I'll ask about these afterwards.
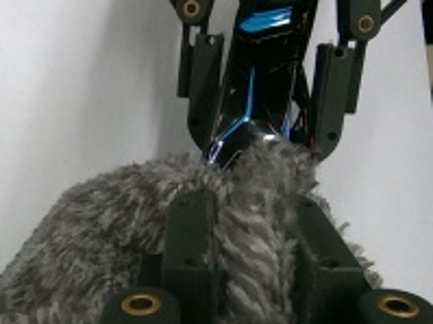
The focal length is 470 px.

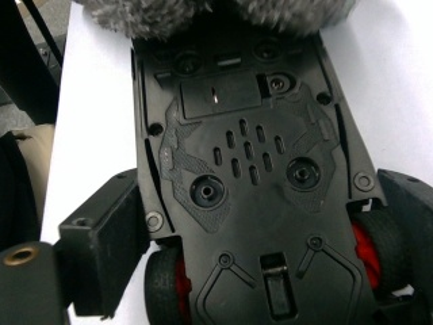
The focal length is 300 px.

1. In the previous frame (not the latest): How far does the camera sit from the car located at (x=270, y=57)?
The camera is 5.8 inches from the car located at (x=270, y=57).
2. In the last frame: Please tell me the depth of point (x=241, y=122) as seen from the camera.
I'd estimate 3.3 inches.
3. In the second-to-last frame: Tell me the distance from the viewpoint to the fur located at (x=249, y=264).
3.3 inches from the camera.
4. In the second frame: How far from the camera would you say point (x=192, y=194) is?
Maybe 3.0 inches.
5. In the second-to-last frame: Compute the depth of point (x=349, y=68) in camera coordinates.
About 6.2 inches.
